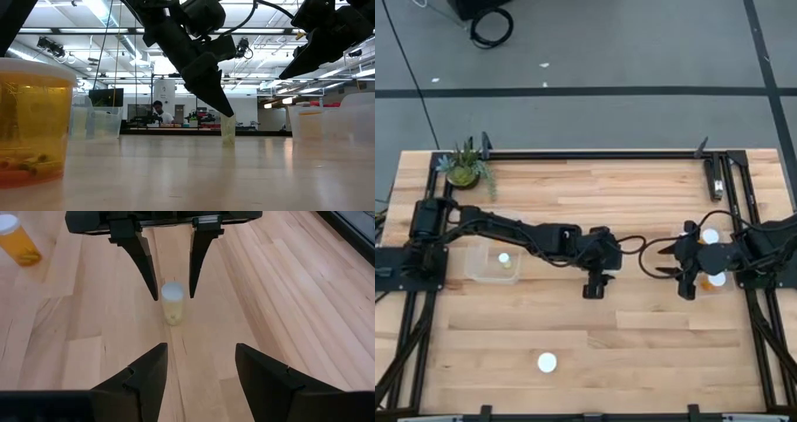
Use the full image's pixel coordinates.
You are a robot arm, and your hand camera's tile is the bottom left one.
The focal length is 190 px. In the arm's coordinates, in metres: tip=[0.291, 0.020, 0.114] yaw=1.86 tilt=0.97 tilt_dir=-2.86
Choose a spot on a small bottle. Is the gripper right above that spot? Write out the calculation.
Small bottle: at (173, 304)
Going straight down, the gripper lands at: (194, 399)
Error right in the image ≈ -0.025 m
Error up in the image ≈ 0.097 m
Image right, in the arm's axes = (cos(yaw), sin(yaw)) = (cos(1.86), sin(1.86)) = (-0.285, 0.958)
Image up, in the arm's axes = (-sin(yaw), cos(yaw)) = (-0.958, -0.285)
Move = error right × image right + error up × image up = -0.025 × (-0.285, 0.958) + 0.097 × (-0.958, -0.285) = (-0.086, -0.052) m
New position = tip + move = (0.291, 0.020) + (-0.086, -0.052) = (0.205, -0.032) m
Distance to move = √((-0.086)² + (-0.052)²) = 0.100 m
Lined up (within 0.02 m)? 0.100 ≥ 0.02, so no
